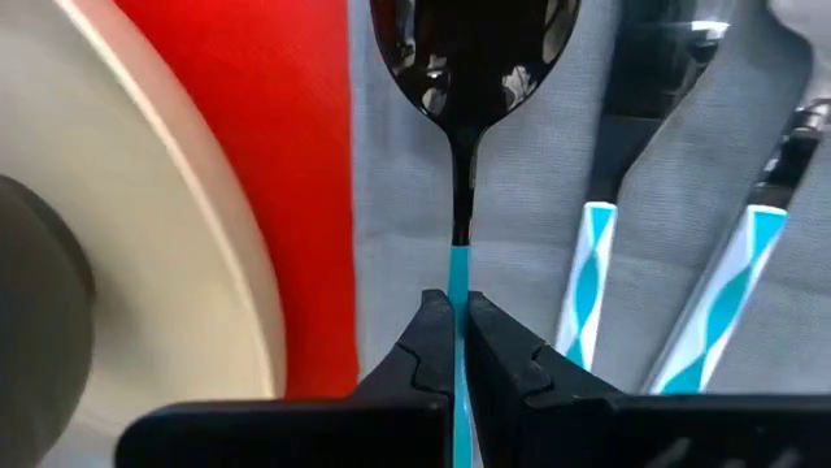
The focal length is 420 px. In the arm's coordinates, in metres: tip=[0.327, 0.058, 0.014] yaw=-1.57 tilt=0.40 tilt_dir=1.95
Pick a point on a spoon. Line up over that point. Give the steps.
Spoon: at (474, 52)
Going straight down, the gripper lands at: (474, 284)
Gap right in the picture ≈ -0.001 m
Gap up in the picture ≈ 0.061 m
Picture right, in the arm's axes = (cos(yaw), sin(yaw)) = (cos(-1.57), sin(-1.57)) = (0.001, -1.000)
Picture up, in the arm's axes = (-sin(yaw), cos(yaw)) = (1.000, 0.001)
Move = gap right * picture right + gap up * picture up = -0.001 * (0.001, -1.000) + 0.061 * (1.000, 0.001) = (0.061, 0.001) m
New position = tip + move = (0.327, 0.058) + (0.061, 0.001) = (0.388, 0.059) m
Distance to move = sqrt(0.061^2 + 0.001^2) = 0.061 m
Lined up before the move (within 0.02 m)? 0.061 >= 0.02, so no
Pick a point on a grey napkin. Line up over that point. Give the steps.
Grey napkin: at (520, 195)
Going straight down, the gripper lands at: (474, 284)
Gap right in the picture ≈ 0.009 m
Gap up in the picture ≈ 0.027 m
Picture right, in the arm's axes = (cos(yaw), sin(yaw)) = (cos(-1.57), sin(-1.57)) = (0.001, -1.000)
Picture up, in the arm's axes = (-sin(yaw), cos(yaw)) = (1.000, 0.001)
Move = gap right * picture right + gap up * picture up = 0.009 * (0.001, -1.000) + 0.027 * (1.000, 0.001) = (0.027, -0.009) m
New position = tip + move = (0.327, 0.058) + (0.027, -0.009) = (0.354, 0.049) m
Distance to move = sqrt(0.027^2 + (-0.009)^2) = 0.028 m
Lined up before the move (within 0.02 m)? 0.028 >= 0.02, so no
